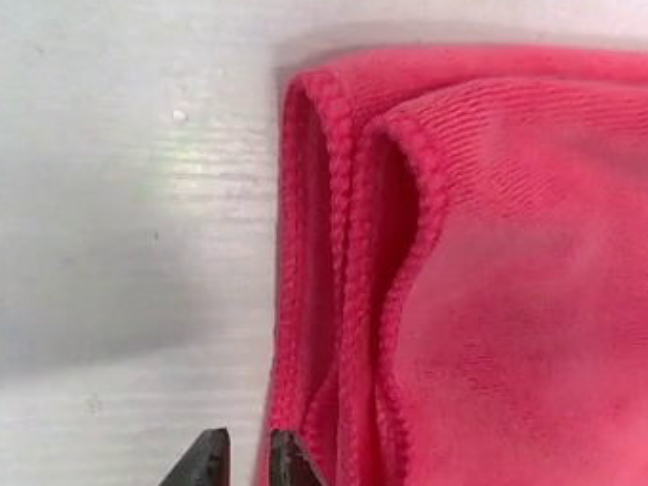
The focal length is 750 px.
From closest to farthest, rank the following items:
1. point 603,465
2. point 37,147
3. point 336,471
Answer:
point 37,147 → point 336,471 → point 603,465

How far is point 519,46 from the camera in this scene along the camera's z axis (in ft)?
0.559

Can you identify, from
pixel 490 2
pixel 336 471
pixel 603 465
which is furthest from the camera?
pixel 603 465

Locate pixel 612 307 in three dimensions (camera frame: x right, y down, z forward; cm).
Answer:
(7.3, 1.7, 19.1)

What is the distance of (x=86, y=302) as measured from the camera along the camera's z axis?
0.158 m

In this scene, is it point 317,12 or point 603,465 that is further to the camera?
point 603,465

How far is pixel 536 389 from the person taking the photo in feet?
0.628

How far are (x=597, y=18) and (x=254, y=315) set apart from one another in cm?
10.4

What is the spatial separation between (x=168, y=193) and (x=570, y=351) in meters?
0.109

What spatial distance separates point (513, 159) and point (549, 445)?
0.280 feet

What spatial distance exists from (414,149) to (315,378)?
0.065 metres

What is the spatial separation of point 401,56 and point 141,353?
0.283ft

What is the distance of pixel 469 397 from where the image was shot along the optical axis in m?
0.182

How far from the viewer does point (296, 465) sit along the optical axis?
0.116m

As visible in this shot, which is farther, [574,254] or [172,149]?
[574,254]

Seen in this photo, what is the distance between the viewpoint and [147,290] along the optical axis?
162 mm

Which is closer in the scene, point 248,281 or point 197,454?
point 197,454

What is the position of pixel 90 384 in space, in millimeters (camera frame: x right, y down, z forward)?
(-53, 32, 166)

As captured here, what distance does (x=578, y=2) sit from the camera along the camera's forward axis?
0.173 m

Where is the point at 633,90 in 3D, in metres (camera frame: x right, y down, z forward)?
(0.069, -0.034, 0.172)

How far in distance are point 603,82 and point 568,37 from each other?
0.013 meters

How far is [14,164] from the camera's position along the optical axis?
0.142 m

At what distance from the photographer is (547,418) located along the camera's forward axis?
0.644 ft
